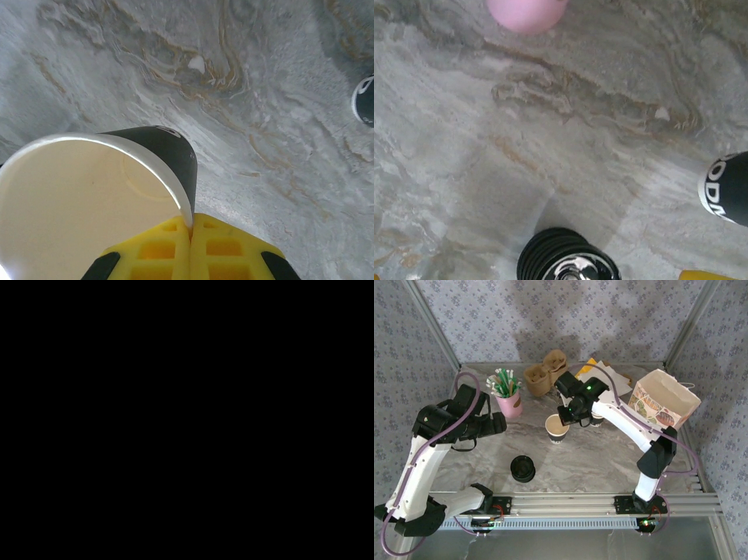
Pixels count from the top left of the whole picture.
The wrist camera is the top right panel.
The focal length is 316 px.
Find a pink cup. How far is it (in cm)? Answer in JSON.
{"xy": [527, 2], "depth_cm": 32.9}
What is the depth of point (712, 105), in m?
0.426
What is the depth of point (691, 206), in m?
0.419
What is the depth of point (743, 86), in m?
0.431
